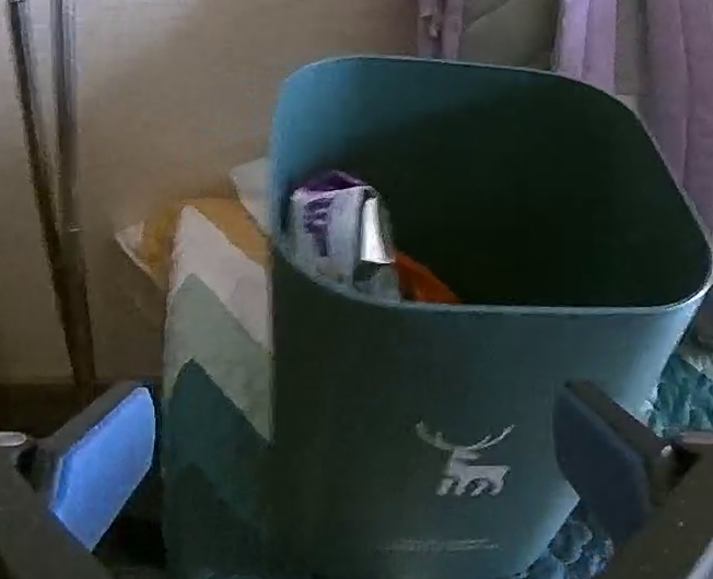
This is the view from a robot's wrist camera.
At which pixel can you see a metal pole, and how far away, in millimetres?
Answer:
[58, 40], 649 millimetres
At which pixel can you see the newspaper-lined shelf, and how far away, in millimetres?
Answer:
not in view
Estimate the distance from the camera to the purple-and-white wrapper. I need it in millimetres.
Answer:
491 millimetres
